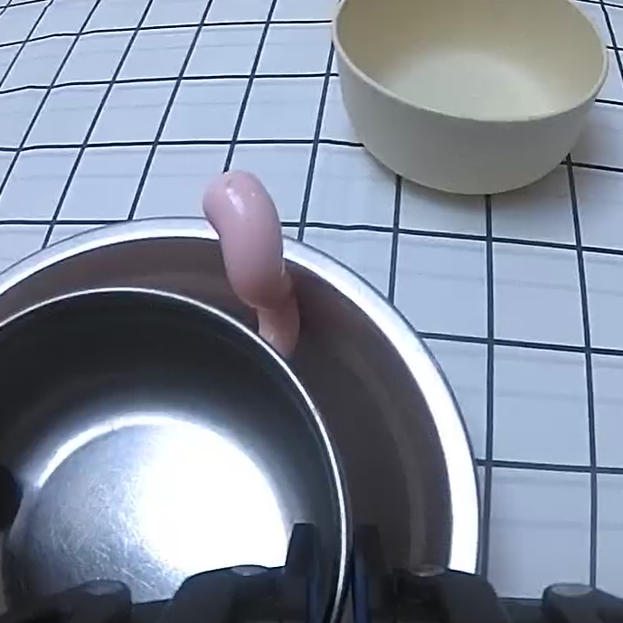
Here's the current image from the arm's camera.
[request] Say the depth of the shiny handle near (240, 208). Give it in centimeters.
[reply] ~16.3 centimeters
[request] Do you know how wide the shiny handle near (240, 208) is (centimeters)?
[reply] ~1.4 centimeters
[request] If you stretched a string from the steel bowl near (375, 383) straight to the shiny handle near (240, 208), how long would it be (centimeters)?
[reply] ~5.6 centimeters
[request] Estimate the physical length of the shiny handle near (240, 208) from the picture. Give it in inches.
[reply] ~2.0 inches
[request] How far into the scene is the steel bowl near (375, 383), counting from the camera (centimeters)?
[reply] ~17.1 centimeters
